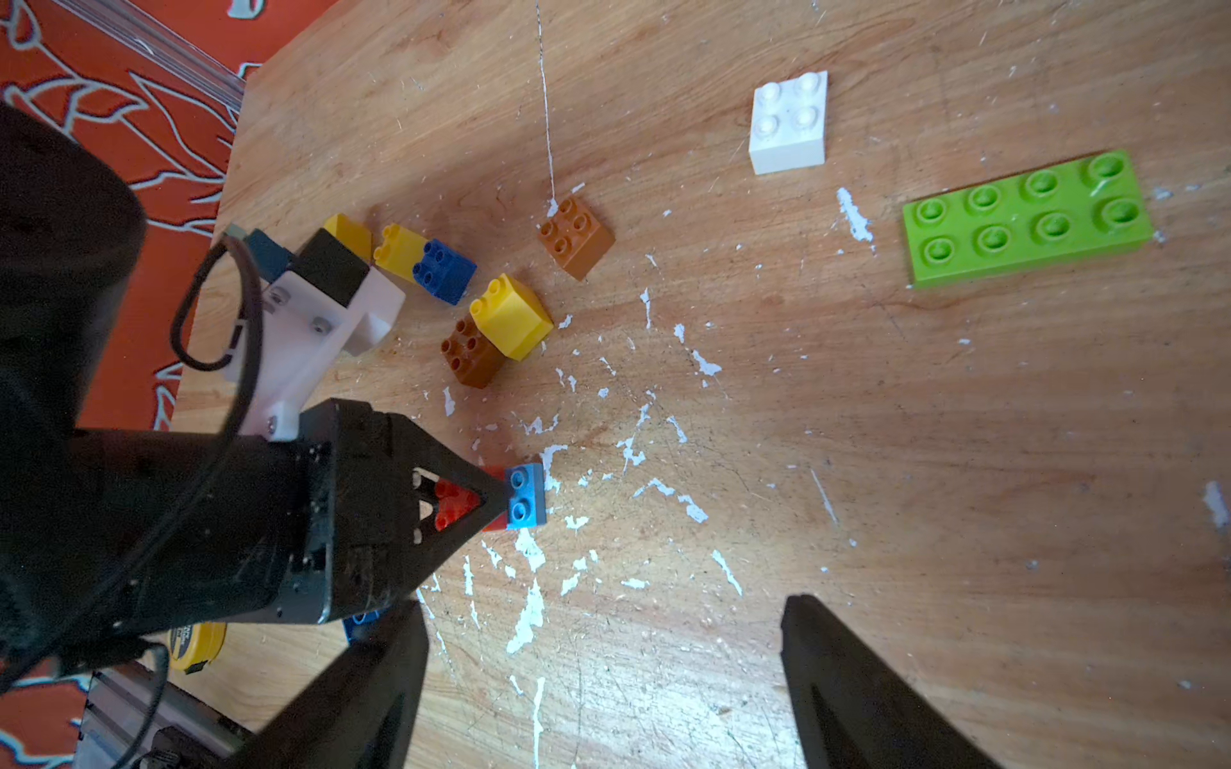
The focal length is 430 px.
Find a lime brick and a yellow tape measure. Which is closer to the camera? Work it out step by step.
Lime brick: at (1066, 212), depth ≈ 15.1 cm
Yellow tape measure: at (194, 644), depth ≈ 35.7 cm
Compare the depths: 15.1 < 35.7
Closer: lime brick
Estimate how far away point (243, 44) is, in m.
0.612
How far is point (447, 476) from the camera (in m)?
0.196
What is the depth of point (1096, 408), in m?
0.144
